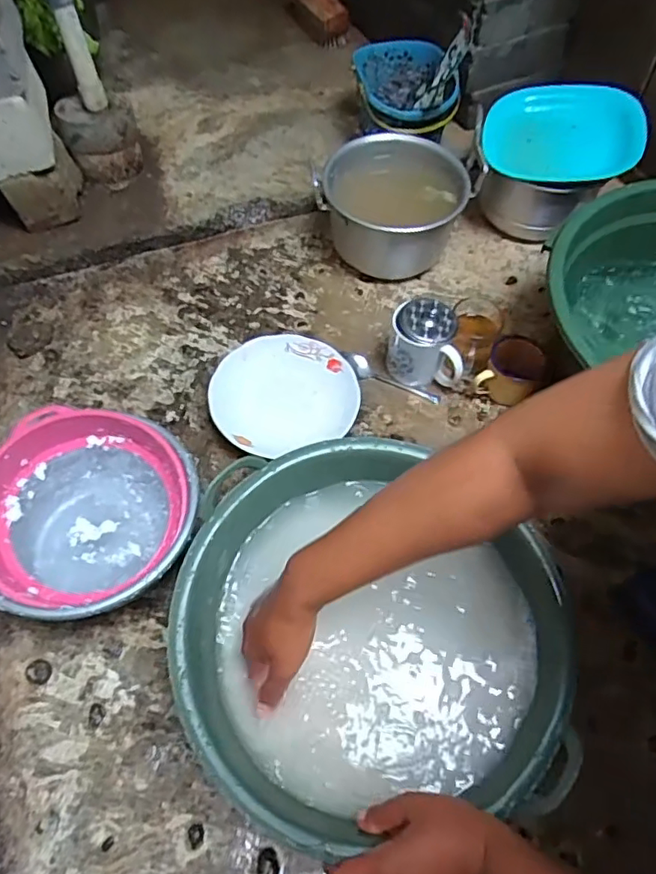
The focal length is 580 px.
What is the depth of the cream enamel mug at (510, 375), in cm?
78.8
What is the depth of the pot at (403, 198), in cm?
90.2
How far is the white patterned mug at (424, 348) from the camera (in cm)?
79.6
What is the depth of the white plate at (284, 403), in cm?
78.2
